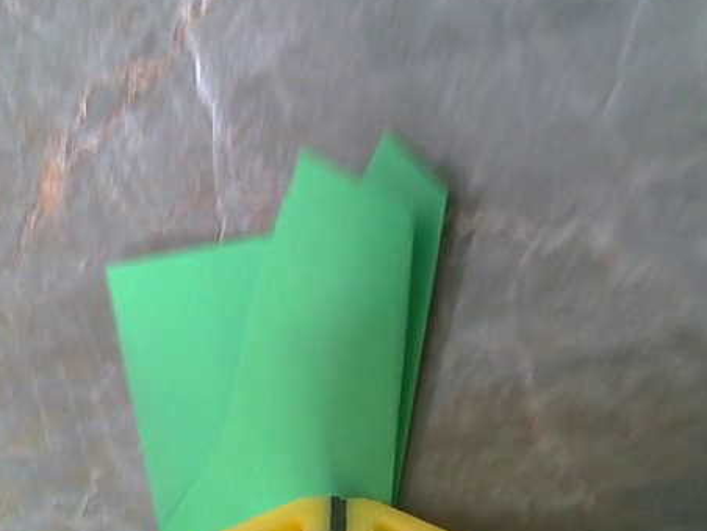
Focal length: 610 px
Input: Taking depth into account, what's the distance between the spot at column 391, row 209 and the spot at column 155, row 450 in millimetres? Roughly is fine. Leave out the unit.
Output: 81
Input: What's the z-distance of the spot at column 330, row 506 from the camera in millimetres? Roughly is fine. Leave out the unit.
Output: 84
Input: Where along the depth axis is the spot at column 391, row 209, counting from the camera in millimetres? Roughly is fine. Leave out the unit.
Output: 80
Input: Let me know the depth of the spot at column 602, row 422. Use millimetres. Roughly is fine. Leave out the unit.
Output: 67
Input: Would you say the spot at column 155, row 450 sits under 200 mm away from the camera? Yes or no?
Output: Yes.
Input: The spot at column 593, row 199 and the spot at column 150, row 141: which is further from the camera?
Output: spot at column 150, row 141
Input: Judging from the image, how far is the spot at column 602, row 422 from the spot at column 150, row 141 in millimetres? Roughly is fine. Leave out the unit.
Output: 90
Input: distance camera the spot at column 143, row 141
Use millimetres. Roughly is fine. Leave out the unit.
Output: 116
